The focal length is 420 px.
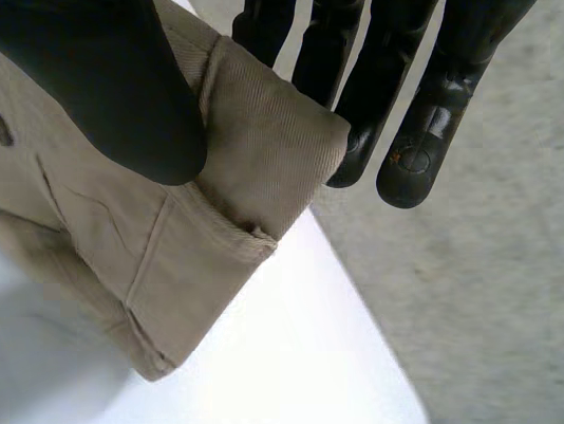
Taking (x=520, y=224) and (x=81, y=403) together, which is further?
(x=520, y=224)

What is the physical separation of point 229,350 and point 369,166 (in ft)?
1.310

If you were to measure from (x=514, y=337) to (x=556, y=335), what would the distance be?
54 millimetres

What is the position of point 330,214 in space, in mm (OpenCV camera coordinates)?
(83, 3, 728)

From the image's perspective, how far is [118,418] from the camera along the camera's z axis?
0.940ft

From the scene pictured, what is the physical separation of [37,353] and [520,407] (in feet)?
2.255

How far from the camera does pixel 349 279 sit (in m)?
0.724

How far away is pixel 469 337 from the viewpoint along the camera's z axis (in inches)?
26.33

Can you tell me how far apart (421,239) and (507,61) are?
287 mm

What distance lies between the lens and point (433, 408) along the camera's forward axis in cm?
71.3

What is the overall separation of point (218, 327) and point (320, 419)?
0.551ft

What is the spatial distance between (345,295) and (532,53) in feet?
1.456

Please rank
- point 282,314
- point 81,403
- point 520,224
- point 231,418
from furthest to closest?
point 520,224, point 282,314, point 231,418, point 81,403

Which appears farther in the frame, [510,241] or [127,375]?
[510,241]

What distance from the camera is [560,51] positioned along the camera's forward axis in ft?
1.808

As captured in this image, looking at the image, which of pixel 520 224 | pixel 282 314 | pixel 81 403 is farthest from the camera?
pixel 520 224

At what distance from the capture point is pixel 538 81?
0.568 metres

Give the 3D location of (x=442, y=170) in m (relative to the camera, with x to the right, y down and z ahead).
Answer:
(0.246, -0.064, 0.640)

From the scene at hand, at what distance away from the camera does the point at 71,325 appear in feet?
0.952

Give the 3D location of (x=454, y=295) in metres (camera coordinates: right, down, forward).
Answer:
(0.273, 0.132, 0.666)

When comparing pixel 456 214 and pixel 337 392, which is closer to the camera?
pixel 337 392

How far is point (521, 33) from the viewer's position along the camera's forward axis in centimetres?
56.5

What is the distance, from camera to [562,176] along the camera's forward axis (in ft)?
1.892
